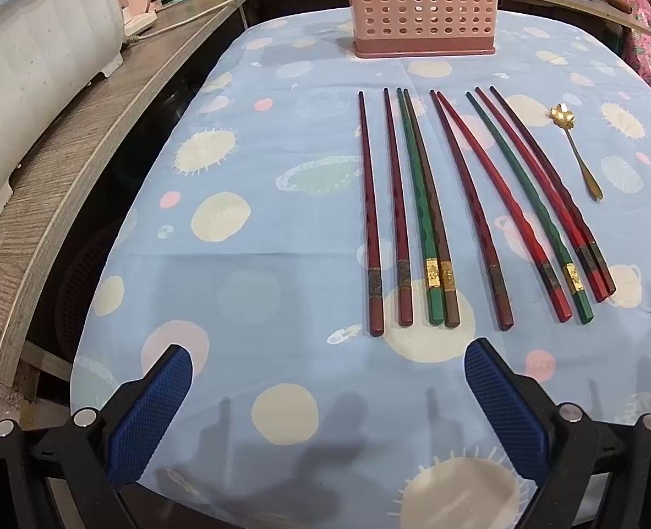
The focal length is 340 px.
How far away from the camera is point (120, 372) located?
18.8cm

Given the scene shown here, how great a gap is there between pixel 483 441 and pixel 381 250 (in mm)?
129

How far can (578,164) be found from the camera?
0.733ft

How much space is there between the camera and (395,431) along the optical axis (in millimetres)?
154

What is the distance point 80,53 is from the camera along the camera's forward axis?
0.811 feet

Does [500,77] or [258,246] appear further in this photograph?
[500,77]

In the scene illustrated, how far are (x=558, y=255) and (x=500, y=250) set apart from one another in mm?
43

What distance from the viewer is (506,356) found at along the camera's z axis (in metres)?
0.163

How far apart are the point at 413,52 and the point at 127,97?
1.078ft

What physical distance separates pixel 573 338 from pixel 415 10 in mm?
364

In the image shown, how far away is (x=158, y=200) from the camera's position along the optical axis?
0.880 ft

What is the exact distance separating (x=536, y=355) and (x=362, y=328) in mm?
103

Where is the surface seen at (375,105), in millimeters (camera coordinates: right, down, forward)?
(47, -150, 293)

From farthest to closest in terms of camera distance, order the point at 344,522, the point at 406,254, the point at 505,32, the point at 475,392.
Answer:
the point at 505,32, the point at 406,254, the point at 344,522, the point at 475,392

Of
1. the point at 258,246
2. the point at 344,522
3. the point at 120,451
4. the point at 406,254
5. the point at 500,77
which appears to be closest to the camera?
the point at 120,451

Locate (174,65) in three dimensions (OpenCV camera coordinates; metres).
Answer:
(-0.175, -0.226, 0.311)

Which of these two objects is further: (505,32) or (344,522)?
(505,32)

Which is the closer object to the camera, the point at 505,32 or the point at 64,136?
the point at 64,136

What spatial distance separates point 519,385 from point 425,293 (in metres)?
0.114

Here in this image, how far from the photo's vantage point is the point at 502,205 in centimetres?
21.4

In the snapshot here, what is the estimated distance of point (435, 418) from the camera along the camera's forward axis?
6.04 inches

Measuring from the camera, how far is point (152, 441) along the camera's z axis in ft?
0.257

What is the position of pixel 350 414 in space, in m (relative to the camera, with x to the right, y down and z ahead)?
(0.013, 0.077, 0.162)
